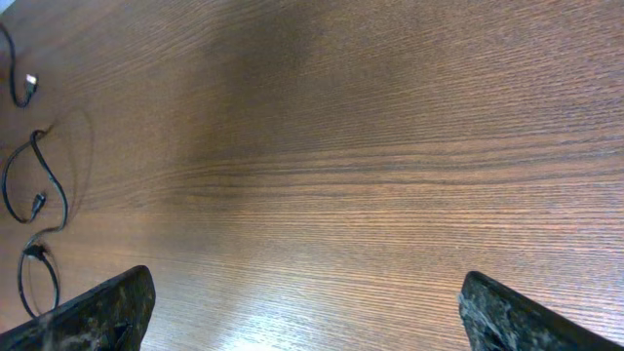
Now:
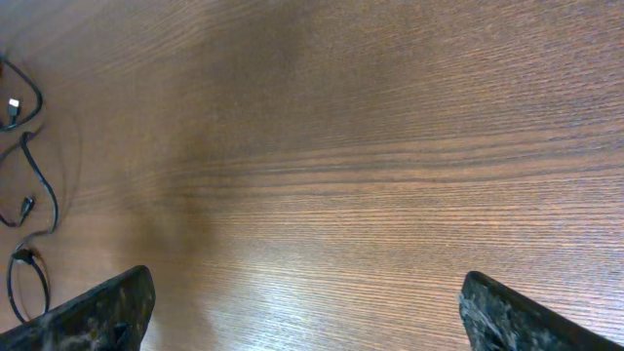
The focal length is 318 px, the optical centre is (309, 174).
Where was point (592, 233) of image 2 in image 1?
[605, 238]
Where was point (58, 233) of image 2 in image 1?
[69, 230]
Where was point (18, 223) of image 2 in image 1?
[29, 220]
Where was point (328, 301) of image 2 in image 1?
[335, 302]
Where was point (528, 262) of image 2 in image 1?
[539, 266]
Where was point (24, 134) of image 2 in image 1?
[35, 132]
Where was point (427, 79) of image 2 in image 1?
[438, 81]
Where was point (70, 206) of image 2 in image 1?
[80, 203]
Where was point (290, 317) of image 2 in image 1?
[297, 317]
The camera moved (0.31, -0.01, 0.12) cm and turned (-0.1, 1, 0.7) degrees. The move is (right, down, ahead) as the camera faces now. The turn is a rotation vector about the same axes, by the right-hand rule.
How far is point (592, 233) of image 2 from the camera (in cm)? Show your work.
Match in image 1: (605, 238)
Lens distortion: small
With the camera's turn undone = (605, 238) rotated by (0.1, -1, -0.7) degrees = (595, 233)
Parallax in x = 595 - 592 = 3 px, too small to triangulate
Estimated depth ≈ 17.3 cm
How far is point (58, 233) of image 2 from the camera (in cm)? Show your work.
Match in image 1: (69, 230)
Lens distortion: small
With the camera's turn undone = (69, 230) rotated by (0.1, -1, -0.7) degrees = (61, 233)
Parallax in x = 61 - 58 = 3 px, too small to triangulate
Estimated depth ≈ 49.5 cm
